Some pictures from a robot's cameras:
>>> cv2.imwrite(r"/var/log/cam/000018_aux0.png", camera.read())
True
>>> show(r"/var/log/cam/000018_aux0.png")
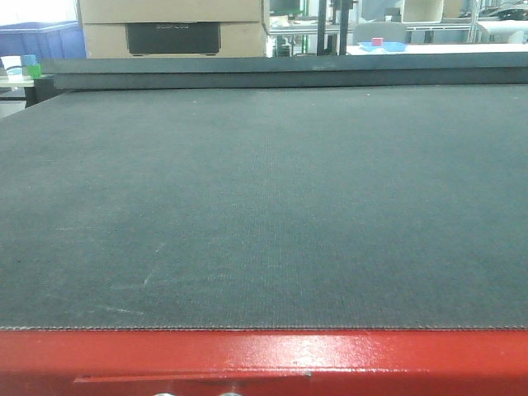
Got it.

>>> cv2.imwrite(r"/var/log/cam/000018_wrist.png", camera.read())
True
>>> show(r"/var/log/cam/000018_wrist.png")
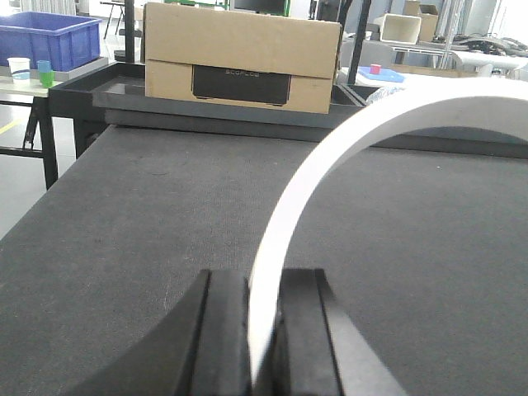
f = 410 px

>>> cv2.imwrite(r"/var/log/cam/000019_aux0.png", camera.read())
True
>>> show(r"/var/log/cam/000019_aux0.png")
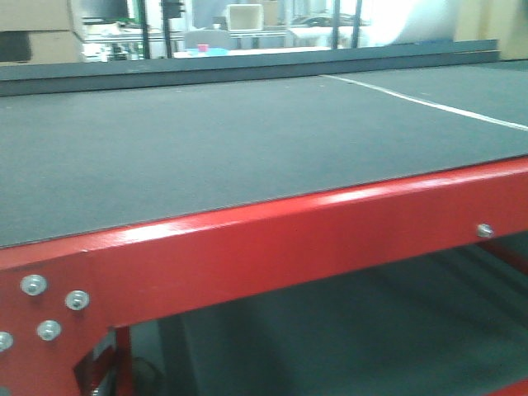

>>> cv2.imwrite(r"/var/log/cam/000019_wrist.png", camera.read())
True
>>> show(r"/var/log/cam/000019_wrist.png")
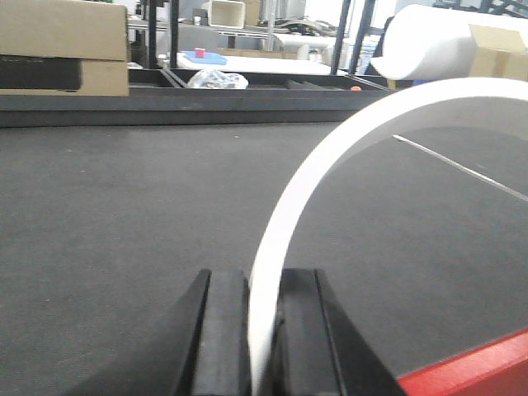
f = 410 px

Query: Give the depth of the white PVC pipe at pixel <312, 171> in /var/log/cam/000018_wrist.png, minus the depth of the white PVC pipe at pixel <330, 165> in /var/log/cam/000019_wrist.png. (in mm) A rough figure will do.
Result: -39
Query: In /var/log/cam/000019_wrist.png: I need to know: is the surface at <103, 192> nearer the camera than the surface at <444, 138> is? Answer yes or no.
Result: Yes.
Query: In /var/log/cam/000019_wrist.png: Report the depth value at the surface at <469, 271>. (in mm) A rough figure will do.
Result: 604
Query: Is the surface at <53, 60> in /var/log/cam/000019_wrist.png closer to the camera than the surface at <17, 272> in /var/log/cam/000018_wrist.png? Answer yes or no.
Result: No.
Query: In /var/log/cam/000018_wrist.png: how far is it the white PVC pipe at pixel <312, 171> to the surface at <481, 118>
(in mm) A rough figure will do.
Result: 71
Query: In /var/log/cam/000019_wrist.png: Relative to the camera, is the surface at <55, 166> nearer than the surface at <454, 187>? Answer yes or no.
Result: Yes.
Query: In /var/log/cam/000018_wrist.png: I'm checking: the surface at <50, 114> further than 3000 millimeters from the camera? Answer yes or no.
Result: No.
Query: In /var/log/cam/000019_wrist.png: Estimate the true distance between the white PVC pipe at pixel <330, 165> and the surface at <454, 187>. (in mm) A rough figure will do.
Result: 847
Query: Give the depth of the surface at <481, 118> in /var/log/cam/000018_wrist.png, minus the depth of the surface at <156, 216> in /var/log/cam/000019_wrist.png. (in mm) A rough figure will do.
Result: -509
